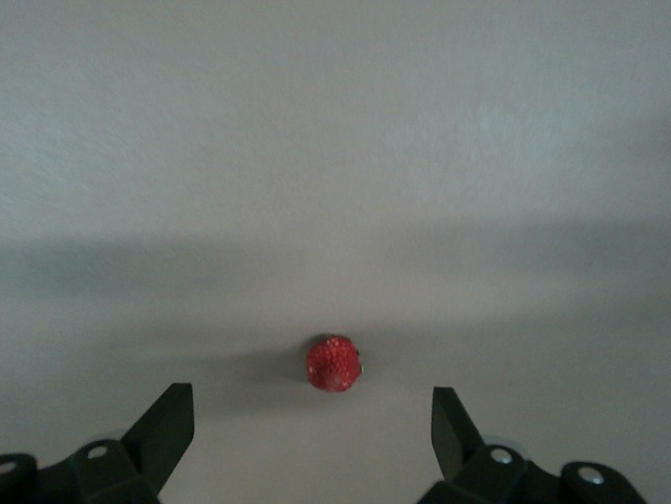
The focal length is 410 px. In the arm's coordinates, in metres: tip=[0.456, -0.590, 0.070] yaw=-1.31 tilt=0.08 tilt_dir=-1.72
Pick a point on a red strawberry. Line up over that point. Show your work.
Red strawberry: pixel (331, 362)
Going straight down, the gripper lands at: (312, 362)
Gap right in the picture ≈ 0.010 m
Gap up in the picture ≈ 0.002 m
Picture right, in the arm's axes = (cos(yaw), sin(yaw)) = (cos(-1.31), sin(-1.31)) = (0.258, -0.966)
Picture up, in the arm's axes = (-sin(yaw), cos(yaw)) = (0.966, 0.258)
Move = gap right × picture right + gap up × picture up = 0.010 × (0.258, -0.966) + 0.002 × (0.966, 0.258) = (0.005, -0.009) m
New position = tip + move = (0.456, -0.590) + (0.005, -0.009) = (0.461, -0.599) m
Length of the move = √(0.005² + (-0.009)²) = 0.010 m
Lined up to begin with (within 0.02 m)? 0.010 < 0.02, so yes
